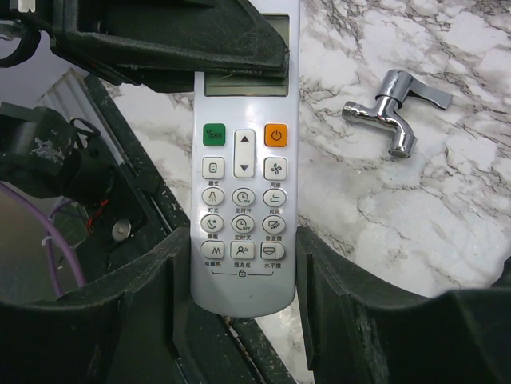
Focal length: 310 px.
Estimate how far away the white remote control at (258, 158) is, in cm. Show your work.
Real span: about 4.5 cm
Edges: (193, 157), (297, 159)
Apparent span = sqrt((297 - 193)^2 + (159 - 157)^2) = 104 px
Depth = focal length * real span / apparent span = 310 * 4.5 / 104 = 13.4 cm
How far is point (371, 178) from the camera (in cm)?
30.8
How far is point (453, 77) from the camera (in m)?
0.311
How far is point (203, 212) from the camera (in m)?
0.135
